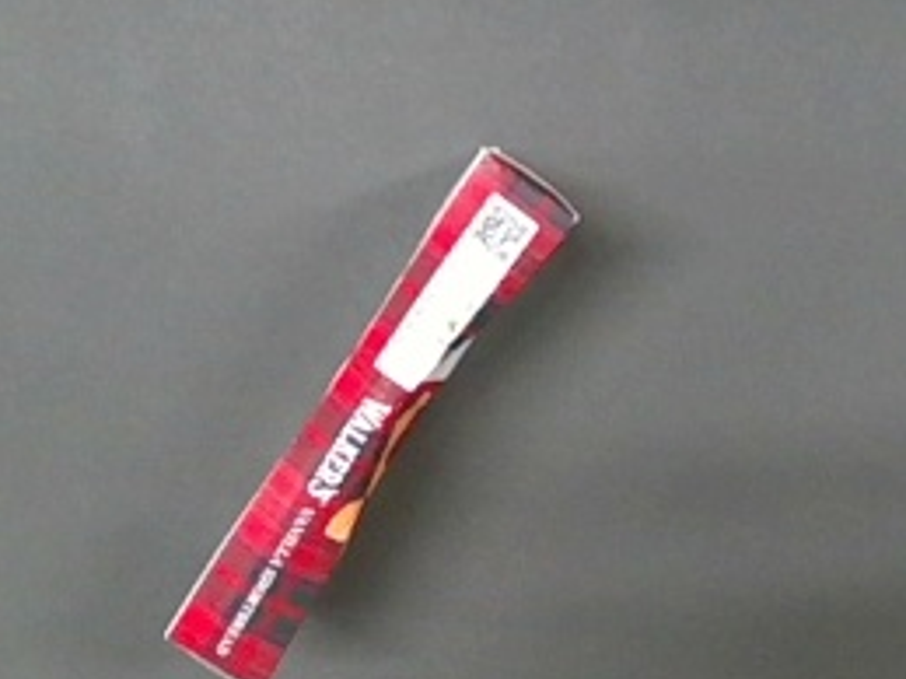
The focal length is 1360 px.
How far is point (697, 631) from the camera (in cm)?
58.2
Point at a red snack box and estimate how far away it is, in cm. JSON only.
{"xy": [369, 421], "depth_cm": 49.2}
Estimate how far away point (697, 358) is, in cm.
56.4
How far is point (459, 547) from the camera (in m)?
0.57
